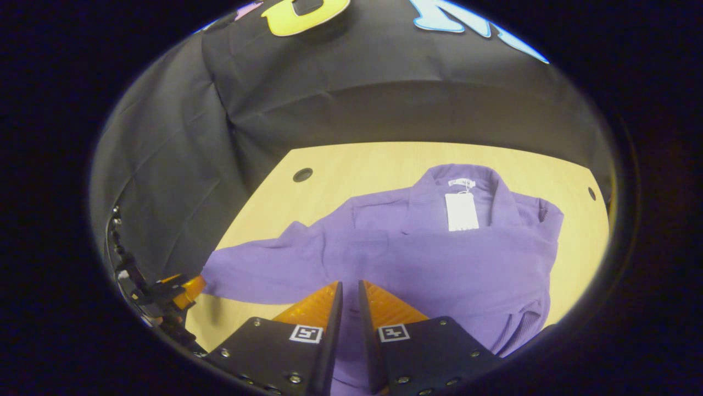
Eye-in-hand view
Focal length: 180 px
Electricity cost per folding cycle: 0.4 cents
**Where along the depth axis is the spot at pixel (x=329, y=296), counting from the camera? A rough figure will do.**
Its depth is about 12 cm.

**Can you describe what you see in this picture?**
A purple collared garment with a white tag lies spread out on a light wood table, with my gripper's black and orange jaws in front and a dark cloth backdrop behind.

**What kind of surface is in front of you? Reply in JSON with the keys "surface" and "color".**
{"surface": "wooden table", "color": "light tan"}

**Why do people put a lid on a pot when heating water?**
A lid keeps heat in, so the water boils faster.

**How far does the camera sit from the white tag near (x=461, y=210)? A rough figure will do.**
Maybe 24 cm.

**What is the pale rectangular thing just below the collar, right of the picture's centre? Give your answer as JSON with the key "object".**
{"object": "white tag"}

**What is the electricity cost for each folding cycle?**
0.4 cents

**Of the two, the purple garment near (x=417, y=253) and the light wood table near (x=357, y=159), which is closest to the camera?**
Closer: the purple garment

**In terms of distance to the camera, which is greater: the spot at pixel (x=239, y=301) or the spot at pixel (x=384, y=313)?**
It's the spot at pixel (x=239, y=301).

